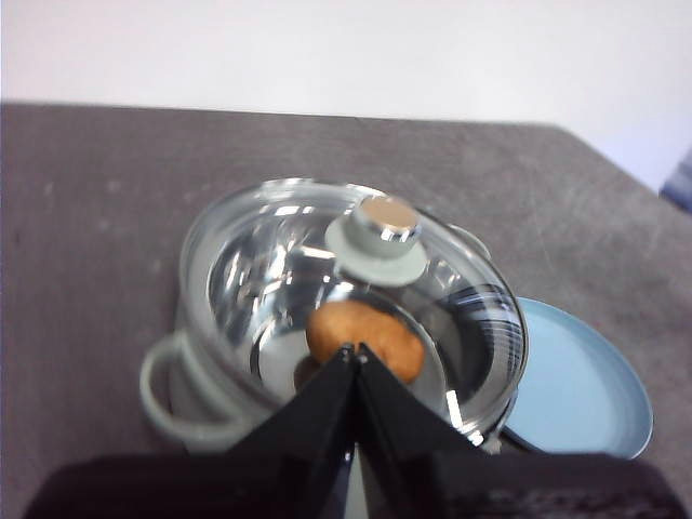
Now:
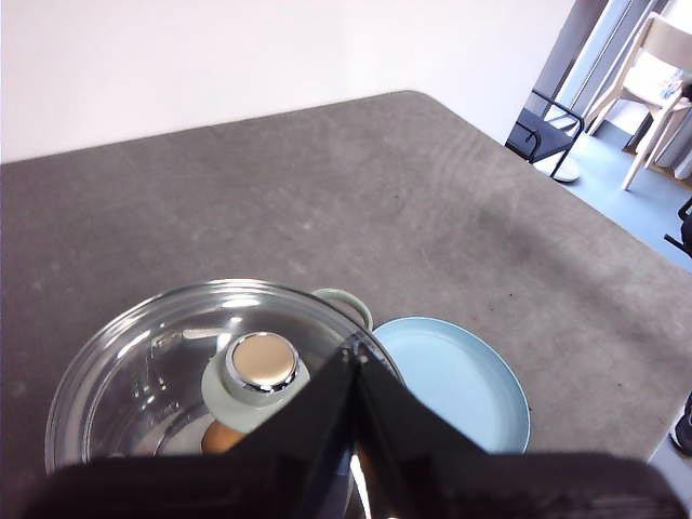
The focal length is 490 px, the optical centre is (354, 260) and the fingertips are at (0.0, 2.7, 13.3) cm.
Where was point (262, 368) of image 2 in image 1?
[386, 219]
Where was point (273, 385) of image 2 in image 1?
[393, 234]
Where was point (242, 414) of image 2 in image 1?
[361, 261]
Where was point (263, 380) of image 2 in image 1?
[387, 225]
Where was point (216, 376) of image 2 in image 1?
[341, 230]
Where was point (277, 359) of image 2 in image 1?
[402, 217]
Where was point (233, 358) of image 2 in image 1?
[361, 205]
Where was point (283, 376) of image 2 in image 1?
[404, 229]
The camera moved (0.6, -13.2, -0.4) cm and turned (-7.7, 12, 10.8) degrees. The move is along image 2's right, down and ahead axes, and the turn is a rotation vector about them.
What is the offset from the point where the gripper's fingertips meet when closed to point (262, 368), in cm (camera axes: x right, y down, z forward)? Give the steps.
Match in image 1: (386, 219)
Lens distortion: small
Without the rotation = (386, 219) rotated by (7.7, -12, -10.8) degrees = (268, 155)
Shift in y = 155 - 368 = -213 px
Pixels from centre = 155 - 260 = -105 px
Depth = (focal length * move down - pixels from centre * move ahead) / shift = (490 * (-13.2) - (-105) * (-0.4)) / (-213) = (-6468 - 42) / (-213) = -6510 / (-213) = 30.6 cm
Right of the camera = (x - centre x) * depth / focal length = (262 - 354) * 30.6 / 490 = -5.7 cm
Down from the camera = (y - centre y) * depth / focal length = (368 - 260) * 30.6 / 490 = 6.7 cm
Offset = (right, down, depth) - fingertips = (-5.7, 6.7, 30.6) - (0.0, 2.7, 13.3) = (-5.7, 4.0, 17.3) cm
Between the fingers? no
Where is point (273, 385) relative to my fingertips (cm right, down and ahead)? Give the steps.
Match in image 1: (393, 234)
Lens distortion: small
Without the rotation = (393, 234) rotated by (7.7, -12, -10.8) degrees = (278, 170)
Shift in y = 170 - 385 = -215 px
Pixels from centre = 170 - 260 = -90 px
Depth = (focal length * move down - pixels from centre * move ahead) / shift = (490 * (-13.2) - (-90) * (-0.4)) / (-215) = (-6468 - 36) / (-215) = -6504 / (-215) = 30.3 cm
Right of the camera = (x - centre x) * depth / focal length = (273 - 354) * 30.3 / 490 = -5.0 cm
Down from the camera = (y - centre y) * depth / focal length = (385 - 260) * 30.3 / 490 = 7.7 cm
Offset = (right, down, depth) - fingertips = (-5.0, 7.7, 30.3) - (0.0, 2.7, 13.3) = (-5.0, 5.0, 17.0) cm
Between the fingers? no
